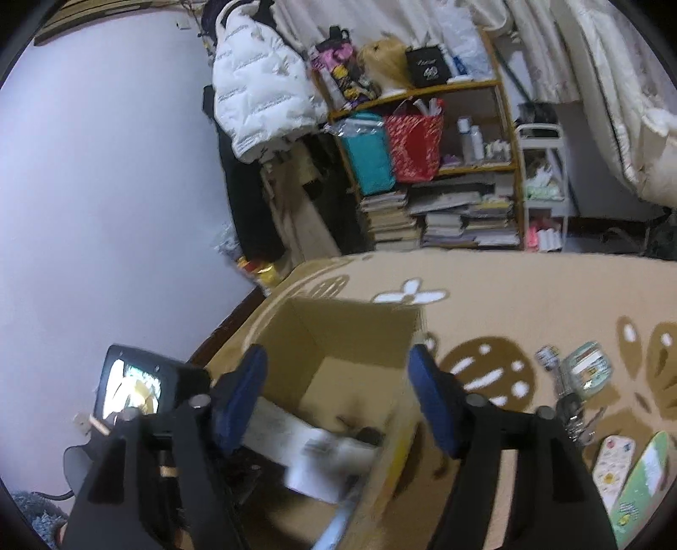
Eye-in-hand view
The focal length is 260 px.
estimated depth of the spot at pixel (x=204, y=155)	105 cm.
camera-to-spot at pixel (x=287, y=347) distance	27 cm.
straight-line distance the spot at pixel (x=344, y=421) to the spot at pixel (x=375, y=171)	91 cm.
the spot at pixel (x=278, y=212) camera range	107 cm.
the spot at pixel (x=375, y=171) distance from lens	95 cm.
